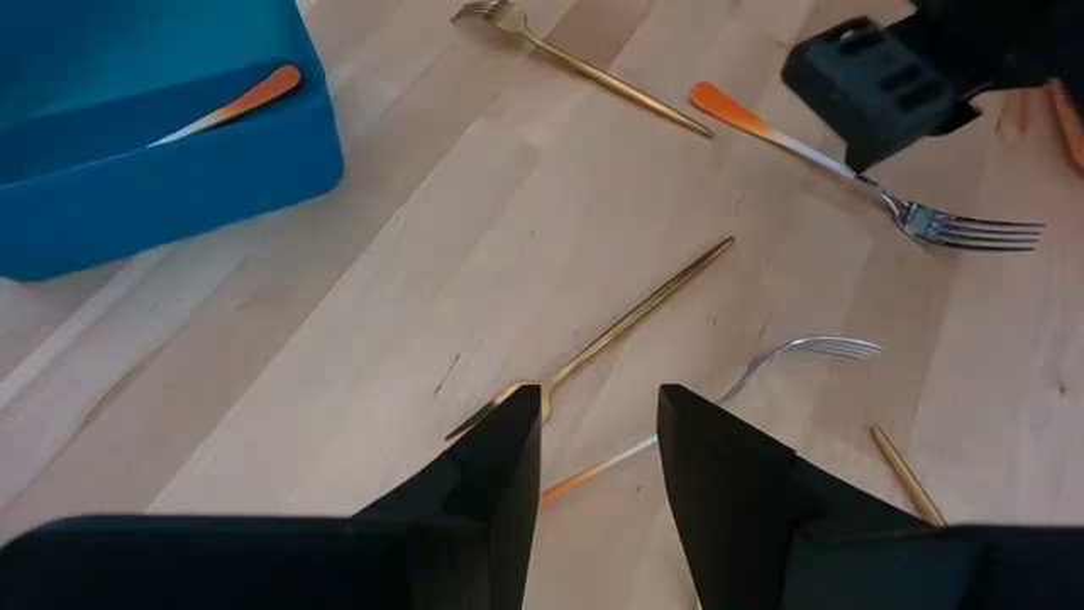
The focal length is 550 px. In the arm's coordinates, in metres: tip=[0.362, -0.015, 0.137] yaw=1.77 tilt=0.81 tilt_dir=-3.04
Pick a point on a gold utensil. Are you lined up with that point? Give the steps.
Gold utensil: pixel (680, 280)
Where the gripper would land if lowered straight down: (539, 502)
Gap right in the image: about 0.072 m
Gap up in the image: about 0.110 m
Image right, in the arm's axes = (cos(yaw), sin(yaw)) = (cos(1.77), sin(1.77)) = (-0.198, 0.980)
Image up, in the arm's axes = (-sin(yaw), cos(yaw)) = (-0.980, -0.198)
Move = gap right * image right + gap up * image up = 0.072 * (-0.198, 0.980) + 0.110 * (-0.980, -0.198) = (-0.122, 0.049) m
Target = tip + move = (0.362, -0.015) + (-0.122, 0.049) = (0.240, 0.034) m
Distance to move = sqrt((-0.122)^2 + 0.049^2) = 0.131 m
Lined up (within 0.02 m)? 0.131 >= 0.02, so no
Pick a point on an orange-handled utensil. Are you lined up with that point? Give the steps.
Orange-handled utensil: pixel (280, 83)
Where the gripper would land if lowered straight down: (539, 502)
Gap right in the image: about -0.154 m
Gap up in the image: about 0.228 m
Image right, in the arm's axes = (cos(yaw), sin(yaw)) = (cos(1.77), sin(1.77)) = (-0.198, 0.980)
Image up, in the arm's axes = (-sin(yaw), cos(yaw)) = (-0.980, -0.198)
Move = gap right * image right + gap up * image up = -0.154 * (-0.198, 0.980) + 0.228 * (-0.980, -0.198) = (-0.193, -0.196) m
Target = tip + move = (0.362, -0.015) + (-0.193, -0.196) = (0.169, -0.211) m
Distance to move = sqrt((-0.193)^2 + (-0.196)^2) = 0.275 m
Lined up (within 0.02 m)? 0.275 >= 0.02, so no
